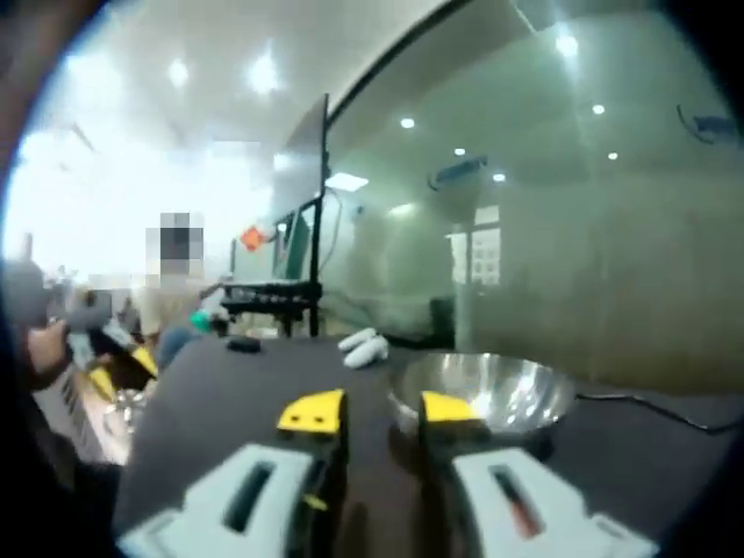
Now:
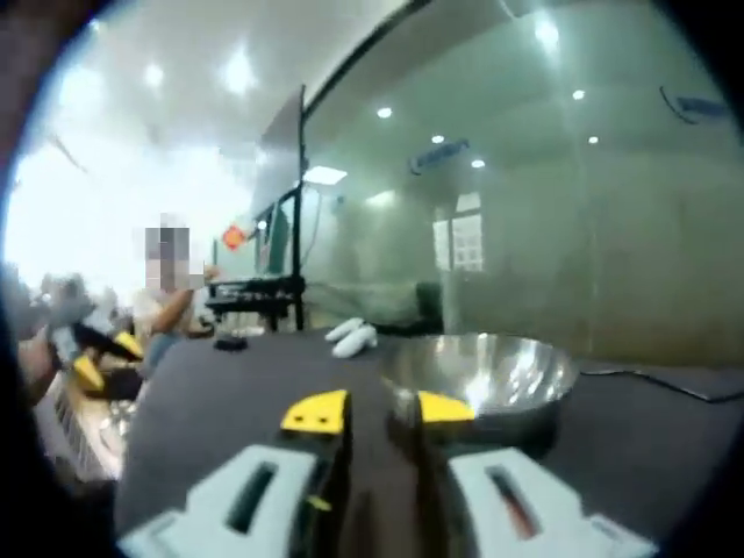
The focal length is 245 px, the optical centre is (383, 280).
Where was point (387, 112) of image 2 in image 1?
[410, 122]
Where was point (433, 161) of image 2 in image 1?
[451, 177]
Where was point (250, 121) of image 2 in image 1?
[273, 125]
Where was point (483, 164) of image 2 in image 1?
[503, 178]
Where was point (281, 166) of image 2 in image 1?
[303, 174]
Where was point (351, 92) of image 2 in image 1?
[373, 101]
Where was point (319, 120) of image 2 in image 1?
[341, 129]
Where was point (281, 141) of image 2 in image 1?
[304, 149]
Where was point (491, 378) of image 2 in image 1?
[492, 398]
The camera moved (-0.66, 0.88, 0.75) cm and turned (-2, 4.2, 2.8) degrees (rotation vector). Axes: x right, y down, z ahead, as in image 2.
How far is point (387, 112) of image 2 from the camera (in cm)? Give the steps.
In image 1: (410, 122)
Lens distortion: too large to triangulate
Estimated depth ≈ 82.4 cm
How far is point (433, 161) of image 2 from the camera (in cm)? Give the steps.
In image 1: (451, 177)
Lens distortion: too large to triangulate
Estimated depth ≈ 67.5 cm
